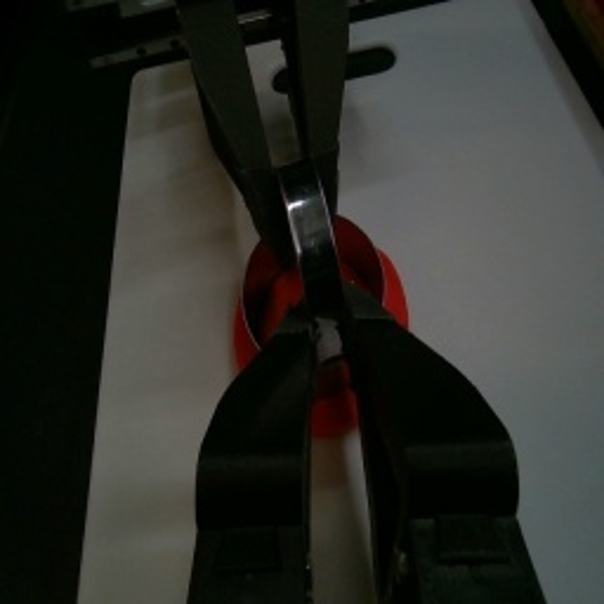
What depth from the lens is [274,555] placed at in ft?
0.220

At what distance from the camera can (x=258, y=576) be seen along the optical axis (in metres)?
0.065

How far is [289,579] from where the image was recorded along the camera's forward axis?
65 millimetres

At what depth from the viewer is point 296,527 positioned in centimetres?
7.1

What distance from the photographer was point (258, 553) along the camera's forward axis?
68 millimetres

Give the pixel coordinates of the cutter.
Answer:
(303, 225)

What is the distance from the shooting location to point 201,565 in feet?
0.218
